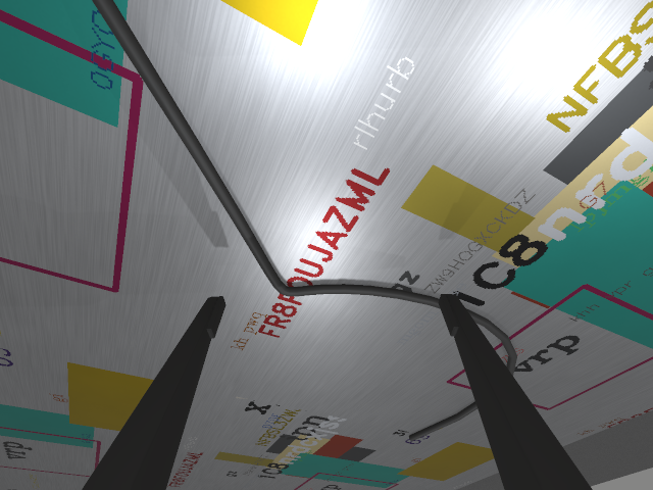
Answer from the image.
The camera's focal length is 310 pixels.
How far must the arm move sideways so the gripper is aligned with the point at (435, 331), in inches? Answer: It's 2.5 in to the right.
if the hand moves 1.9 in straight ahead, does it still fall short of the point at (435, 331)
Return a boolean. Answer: False
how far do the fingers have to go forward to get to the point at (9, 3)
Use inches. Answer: 0.8 in more.
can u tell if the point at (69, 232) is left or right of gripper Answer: For the point at (69, 232), it's left.
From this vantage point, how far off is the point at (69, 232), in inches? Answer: Approximately 5.4 in.
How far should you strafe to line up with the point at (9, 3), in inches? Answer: I'd say 3.7 in to the left.
